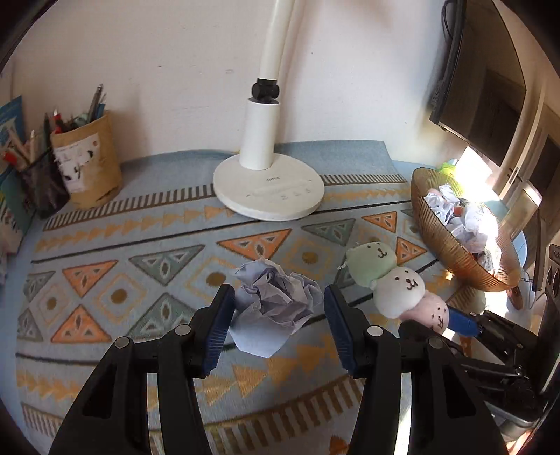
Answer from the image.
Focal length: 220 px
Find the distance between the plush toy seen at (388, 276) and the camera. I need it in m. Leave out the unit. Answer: 0.153
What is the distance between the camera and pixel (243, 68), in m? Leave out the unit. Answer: 0.247
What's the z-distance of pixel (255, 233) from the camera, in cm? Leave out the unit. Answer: 23.9
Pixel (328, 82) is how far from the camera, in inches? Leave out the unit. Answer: 12.0
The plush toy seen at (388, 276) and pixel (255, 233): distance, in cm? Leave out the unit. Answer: 14.6
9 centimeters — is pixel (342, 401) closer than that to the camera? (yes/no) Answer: no
